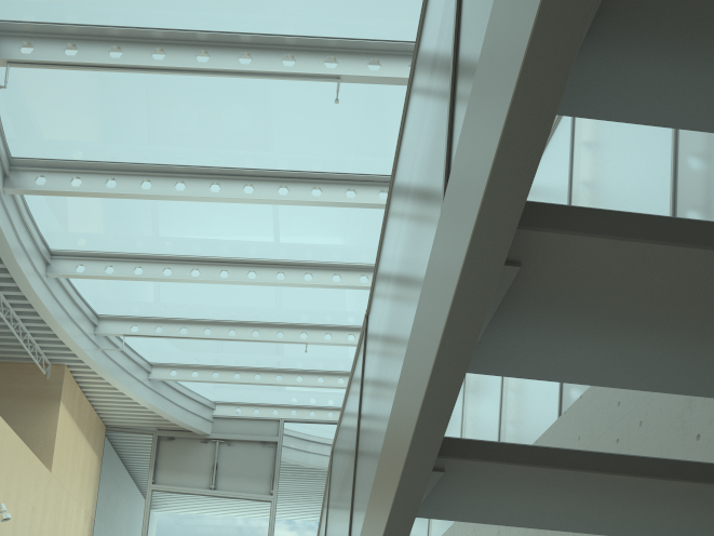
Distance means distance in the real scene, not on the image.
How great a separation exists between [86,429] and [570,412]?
29.7ft

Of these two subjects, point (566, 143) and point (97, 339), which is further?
point (97, 339)

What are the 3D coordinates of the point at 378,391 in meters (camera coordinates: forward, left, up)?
(2.32, -0.06, -0.30)

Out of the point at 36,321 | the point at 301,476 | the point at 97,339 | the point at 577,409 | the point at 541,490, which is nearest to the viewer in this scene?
the point at 541,490

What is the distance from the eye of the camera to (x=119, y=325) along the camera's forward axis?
1168 cm

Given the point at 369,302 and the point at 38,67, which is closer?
the point at 369,302

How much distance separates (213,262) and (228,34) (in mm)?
3507

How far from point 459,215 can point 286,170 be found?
751cm

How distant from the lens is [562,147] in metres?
7.44

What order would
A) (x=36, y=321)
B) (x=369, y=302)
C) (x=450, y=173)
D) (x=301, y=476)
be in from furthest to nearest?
(x=301, y=476), (x=36, y=321), (x=369, y=302), (x=450, y=173)

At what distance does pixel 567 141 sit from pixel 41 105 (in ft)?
13.2

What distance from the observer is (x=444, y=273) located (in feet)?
4.38

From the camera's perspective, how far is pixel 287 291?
11.0 meters

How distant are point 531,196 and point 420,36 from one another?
5.97 m

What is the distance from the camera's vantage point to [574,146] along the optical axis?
23.3 ft

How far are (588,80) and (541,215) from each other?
0.51 feet

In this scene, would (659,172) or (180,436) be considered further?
(180,436)

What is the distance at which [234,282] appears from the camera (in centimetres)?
1021

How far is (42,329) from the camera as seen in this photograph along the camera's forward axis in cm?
1080

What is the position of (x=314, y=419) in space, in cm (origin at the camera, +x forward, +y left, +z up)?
(1489, 67, -235)

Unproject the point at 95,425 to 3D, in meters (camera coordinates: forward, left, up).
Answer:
(13.72, 3.93, -2.25)

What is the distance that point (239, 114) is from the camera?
26.2 feet

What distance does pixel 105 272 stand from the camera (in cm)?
1012
